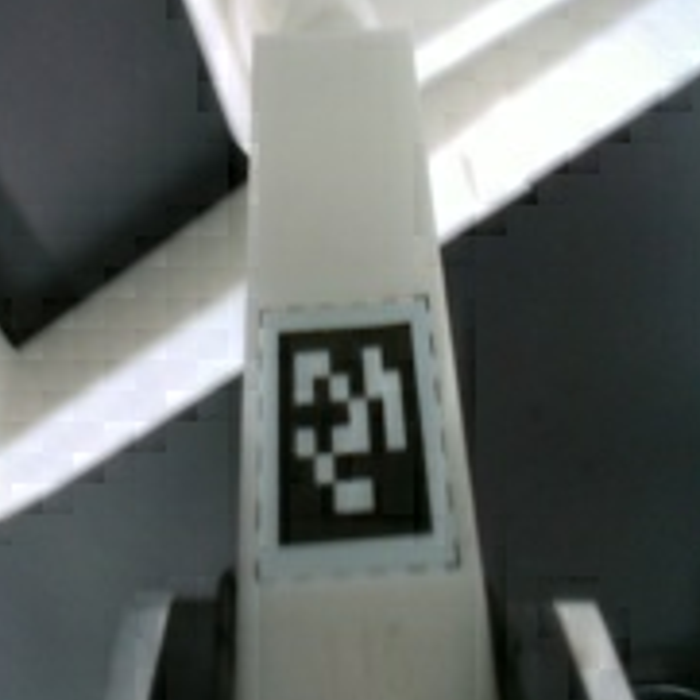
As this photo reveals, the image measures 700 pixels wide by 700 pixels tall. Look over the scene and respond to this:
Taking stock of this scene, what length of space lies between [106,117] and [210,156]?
0.118 feet

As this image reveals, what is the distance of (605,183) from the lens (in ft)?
0.769

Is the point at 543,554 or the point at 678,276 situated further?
the point at 543,554

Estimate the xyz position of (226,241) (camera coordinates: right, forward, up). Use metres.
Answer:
(-0.044, 0.217, 0.022)

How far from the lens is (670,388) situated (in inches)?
11.33

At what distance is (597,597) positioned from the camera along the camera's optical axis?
1.200 feet

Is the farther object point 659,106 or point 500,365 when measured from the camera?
point 500,365

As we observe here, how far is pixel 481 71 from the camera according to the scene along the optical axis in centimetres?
18.4

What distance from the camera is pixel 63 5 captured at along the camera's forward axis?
189 millimetres

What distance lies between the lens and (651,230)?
24.6 centimetres

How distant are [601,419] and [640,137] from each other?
94mm

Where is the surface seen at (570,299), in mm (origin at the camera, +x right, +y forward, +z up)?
(92, 260, 12)

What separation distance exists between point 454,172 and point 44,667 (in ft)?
1.016

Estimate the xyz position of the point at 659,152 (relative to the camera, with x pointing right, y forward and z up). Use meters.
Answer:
(0.114, 0.230, 0.041)

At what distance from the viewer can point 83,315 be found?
240 millimetres

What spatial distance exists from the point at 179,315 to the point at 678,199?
190 millimetres

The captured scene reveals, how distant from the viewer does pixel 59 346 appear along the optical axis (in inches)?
9.42

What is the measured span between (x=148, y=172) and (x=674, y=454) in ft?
0.849

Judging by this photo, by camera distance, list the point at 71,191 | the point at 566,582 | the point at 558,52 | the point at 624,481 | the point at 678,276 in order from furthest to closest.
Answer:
the point at 566,582, the point at 624,481, the point at 678,276, the point at 71,191, the point at 558,52

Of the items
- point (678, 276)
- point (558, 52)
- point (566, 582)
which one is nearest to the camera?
point (558, 52)

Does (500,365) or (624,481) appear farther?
(624,481)

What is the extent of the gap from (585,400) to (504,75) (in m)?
0.137

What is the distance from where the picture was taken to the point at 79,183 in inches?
8.60
